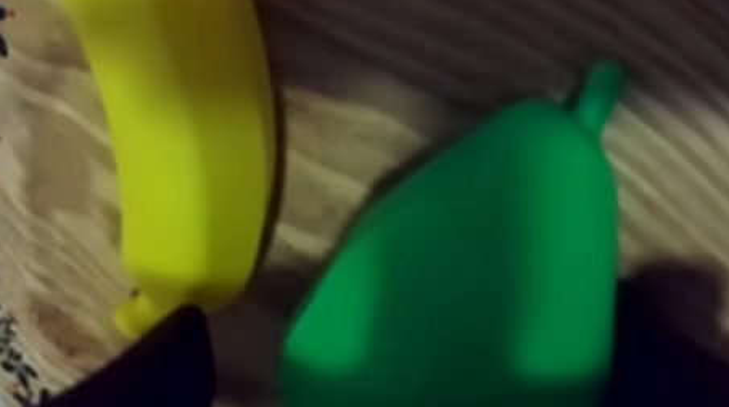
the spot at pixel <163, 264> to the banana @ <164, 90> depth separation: 0.9 inches
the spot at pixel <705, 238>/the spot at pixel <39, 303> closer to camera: the spot at pixel <705, 238>
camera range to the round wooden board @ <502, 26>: 5.0 inches
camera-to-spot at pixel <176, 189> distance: 5.1 inches
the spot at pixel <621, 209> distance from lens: 5.2 inches
